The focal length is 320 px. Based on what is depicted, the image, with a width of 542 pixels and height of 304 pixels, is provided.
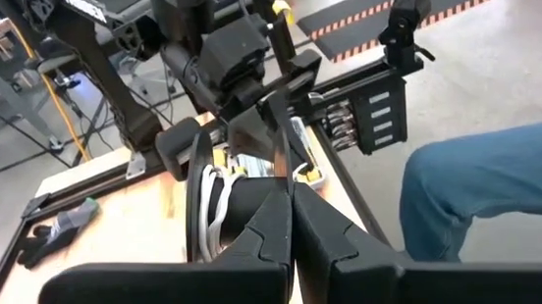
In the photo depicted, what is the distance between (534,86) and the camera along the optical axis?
5.163 feet

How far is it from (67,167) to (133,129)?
215.0 cm

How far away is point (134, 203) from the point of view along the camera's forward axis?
2.290 feet

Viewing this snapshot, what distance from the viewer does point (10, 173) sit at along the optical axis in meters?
2.594

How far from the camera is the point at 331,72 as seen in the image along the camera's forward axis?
7.027 feet

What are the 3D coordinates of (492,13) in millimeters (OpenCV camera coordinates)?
(1452, -913, 2120)

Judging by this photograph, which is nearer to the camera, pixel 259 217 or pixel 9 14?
pixel 259 217

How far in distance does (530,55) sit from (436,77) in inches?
18.27

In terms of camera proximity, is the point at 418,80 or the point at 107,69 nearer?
the point at 107,69

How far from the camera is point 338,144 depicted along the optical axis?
0.808m

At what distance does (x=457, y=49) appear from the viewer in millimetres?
1967

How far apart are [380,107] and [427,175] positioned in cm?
18.8

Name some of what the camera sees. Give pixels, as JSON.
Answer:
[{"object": "small black reel", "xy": [194, 189]}]

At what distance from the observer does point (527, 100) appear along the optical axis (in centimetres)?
152.8

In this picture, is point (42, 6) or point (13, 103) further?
point (13, 103)

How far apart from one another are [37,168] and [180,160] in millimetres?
2885

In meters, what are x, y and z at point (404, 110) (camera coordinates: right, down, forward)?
(0.314, -0.099, 0.763)

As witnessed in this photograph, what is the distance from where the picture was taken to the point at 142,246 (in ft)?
1.972
